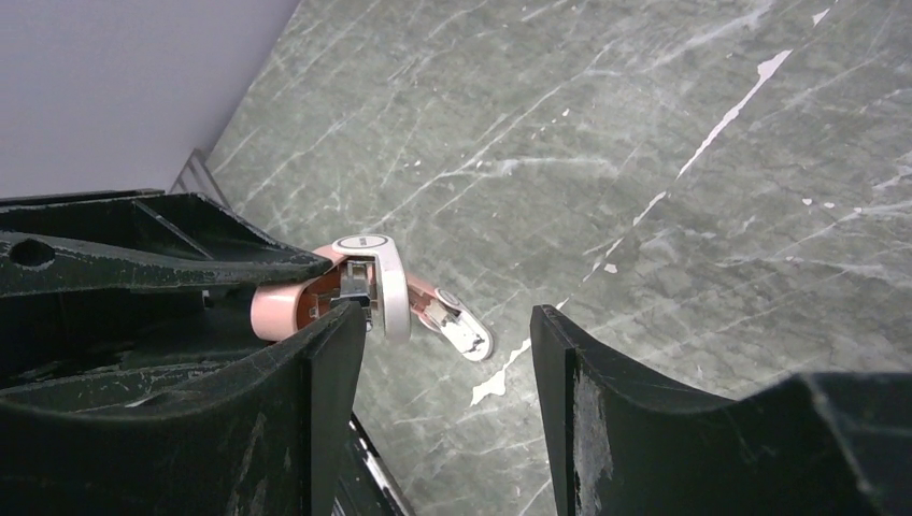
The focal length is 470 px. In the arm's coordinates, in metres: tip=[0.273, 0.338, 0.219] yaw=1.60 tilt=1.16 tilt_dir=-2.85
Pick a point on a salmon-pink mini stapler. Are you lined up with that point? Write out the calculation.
Salmon-pink mini stapler: at (369, 280)
Going straight down, the gripper lands at: (611, 339)
Gap right in the image ≈ -0.035 m
Gap up in the image ≈ 0.015 m
Image right, in the arm's axes = (cos(yaw), sin(yaw)) = (cos(1.60), sin(1.60)) = (-0.029, 1.000)
Image up, in the arm's axes = (-sin(yaw), cos(yaw)) = (-1.000, -0.029)
Move = gap right × image right + gap up × image up = -0.035 × (-0.029, 1.000) + 0.015 × (-1.000, -0.029) = (-0.014, -0.035) m
Target = tip + move = (0.273, 0.338) + (-0.014, -0.035) = (0.259, 0.303) m
Length of the move = √((-0.014)² + (-0.035)²) = 0.038 m
Lined up (within 0.02 m)? 0.038 ≥ 0.02, so no
